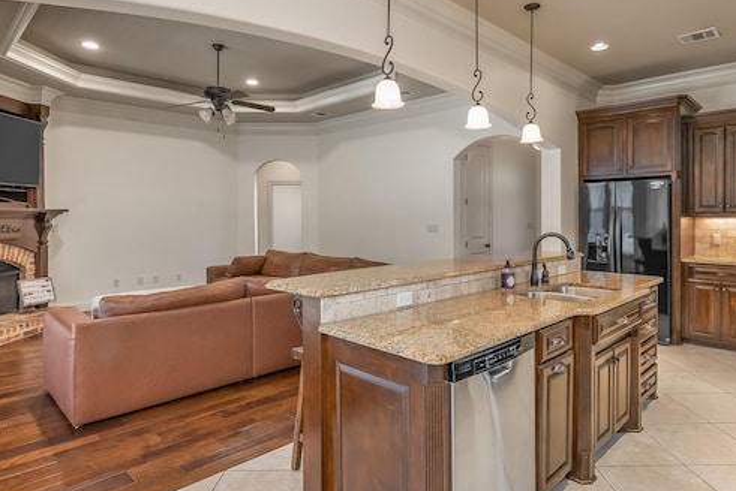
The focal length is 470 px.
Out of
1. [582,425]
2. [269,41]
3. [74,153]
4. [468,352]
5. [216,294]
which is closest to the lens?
[468,352]

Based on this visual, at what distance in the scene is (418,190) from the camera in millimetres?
6756

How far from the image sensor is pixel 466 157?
672 cm

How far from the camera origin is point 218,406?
3543 millimetres

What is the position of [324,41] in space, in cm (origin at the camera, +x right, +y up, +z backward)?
(-25, 122, -277)

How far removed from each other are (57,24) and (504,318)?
477 cm

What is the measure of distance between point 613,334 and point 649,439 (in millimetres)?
825

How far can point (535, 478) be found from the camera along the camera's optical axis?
6.93ft

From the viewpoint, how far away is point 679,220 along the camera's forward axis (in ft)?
15.2

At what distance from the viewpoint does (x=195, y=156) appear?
7862 millimetres

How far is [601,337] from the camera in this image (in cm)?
243

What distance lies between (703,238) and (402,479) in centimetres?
508

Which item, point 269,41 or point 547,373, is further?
point 269,41

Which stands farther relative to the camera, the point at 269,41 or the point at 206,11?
the point at 269,41

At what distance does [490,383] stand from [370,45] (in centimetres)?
220

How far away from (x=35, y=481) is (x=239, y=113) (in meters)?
5.85

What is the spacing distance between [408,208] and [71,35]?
440 cm

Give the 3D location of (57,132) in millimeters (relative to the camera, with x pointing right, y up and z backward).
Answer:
(-4121, 1523, -6496)

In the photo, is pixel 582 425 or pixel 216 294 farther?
pixel 216 294

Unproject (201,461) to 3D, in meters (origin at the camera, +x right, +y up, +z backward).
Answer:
(-0.93, -1.22, -2.77)

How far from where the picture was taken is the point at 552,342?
2151 millimetres

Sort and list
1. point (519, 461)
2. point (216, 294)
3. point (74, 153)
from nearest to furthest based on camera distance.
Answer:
point (519, 461) → point (216, 294) → point (74, 153)

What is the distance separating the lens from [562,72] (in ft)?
15.9
